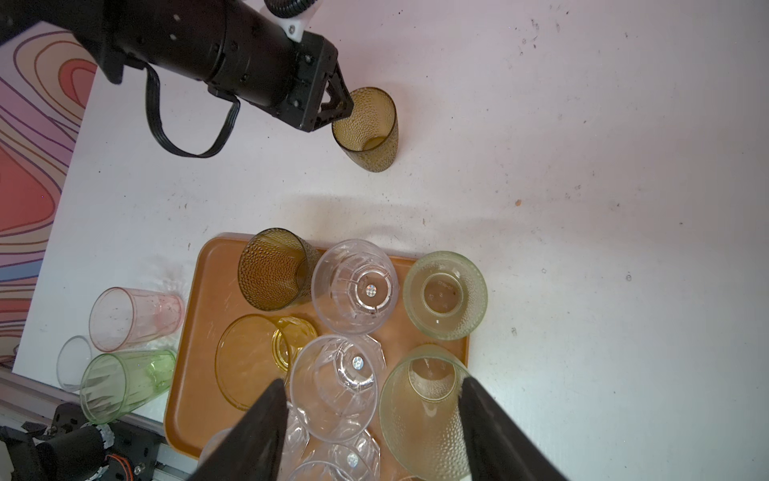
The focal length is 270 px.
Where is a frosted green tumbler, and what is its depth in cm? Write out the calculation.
Position in the image: (124, 378)
Endpoints: (114, 353), (140, 406)
Apparent size = √((140 - 114)² + (406 - 353)²) = 59 px
True size ≈ 6.8 cm
Depth = focal length × true size / apparent size = 270 × 6.8 / 59 = 31.1 cm
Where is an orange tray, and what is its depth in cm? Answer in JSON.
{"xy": [198, 413], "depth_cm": 36.5}
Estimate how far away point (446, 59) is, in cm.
36.6
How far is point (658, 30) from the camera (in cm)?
30.9
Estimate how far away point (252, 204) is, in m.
0.403
